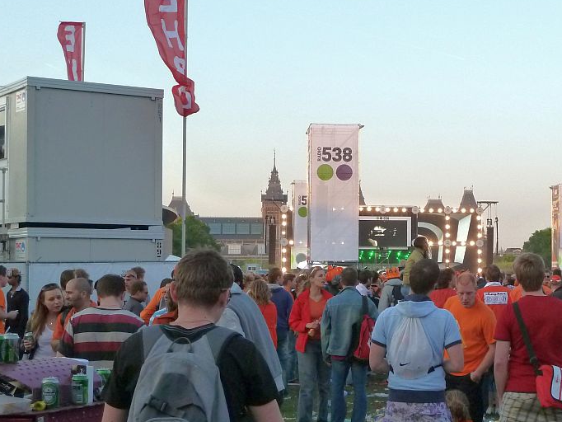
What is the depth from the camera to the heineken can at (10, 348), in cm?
460.0
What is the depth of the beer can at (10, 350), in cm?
460.0
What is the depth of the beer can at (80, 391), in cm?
476.0
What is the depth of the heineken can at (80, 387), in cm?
476.0
